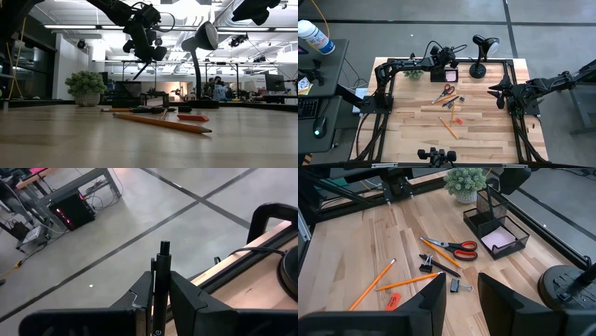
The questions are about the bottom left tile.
Seen from the camera, which is farther off, the dark pen located at x=161, y=284 or the surface at x=265, y=180? Reply in plain English. -> It's the surface at x=265, y=180.
distance from camera to the surface at x=167, y=175? Reply in plain English. -> Roughly 267 cm from the viewpoint.
Which one's nearer, the surface at x=62, y=239 or the surface at x=93, y=197? Reply in plain English. -> Going with the surface at x=62, y=239.
How far is the surface at x=49, y=288 from me, looking through this camera? Reply in plain English. -> 182 cm.
